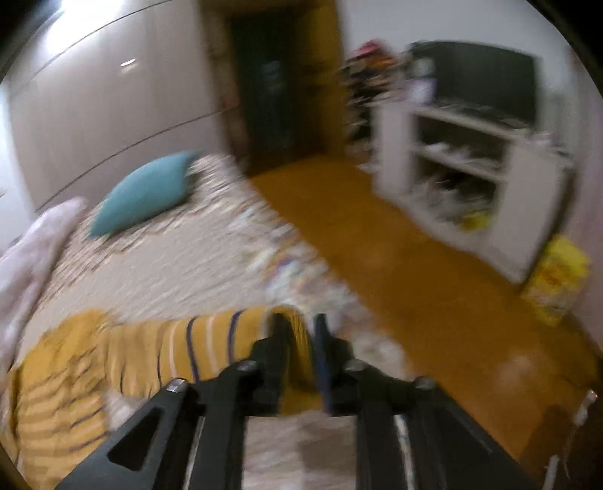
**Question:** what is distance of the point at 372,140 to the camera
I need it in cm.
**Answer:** approximately 176.1 centimeters

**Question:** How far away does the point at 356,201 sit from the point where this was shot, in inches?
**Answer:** approximately 65.5 inches

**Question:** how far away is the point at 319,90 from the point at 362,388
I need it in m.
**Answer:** approximately 2.683 meters

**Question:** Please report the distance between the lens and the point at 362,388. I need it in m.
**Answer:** approximately 0.067 meters

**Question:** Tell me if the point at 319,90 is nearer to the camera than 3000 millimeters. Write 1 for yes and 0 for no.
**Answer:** 1

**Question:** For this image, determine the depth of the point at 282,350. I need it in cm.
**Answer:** approximately 9.3 centimeters

